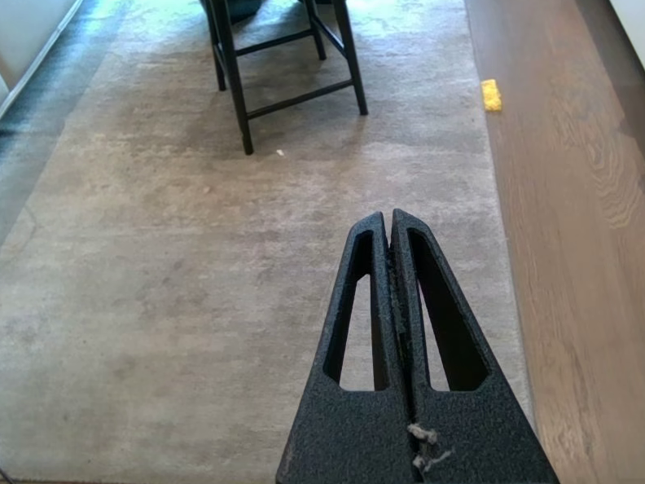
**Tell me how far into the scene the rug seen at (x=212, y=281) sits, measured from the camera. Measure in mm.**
1395mm

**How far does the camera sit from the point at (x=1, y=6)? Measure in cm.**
175.2cm

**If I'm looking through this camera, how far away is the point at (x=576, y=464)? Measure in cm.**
100.8cm

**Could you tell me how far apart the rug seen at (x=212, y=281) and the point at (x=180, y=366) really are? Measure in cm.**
24.2cm

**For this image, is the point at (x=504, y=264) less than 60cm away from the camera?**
Nope

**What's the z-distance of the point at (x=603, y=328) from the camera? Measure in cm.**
117.8cm

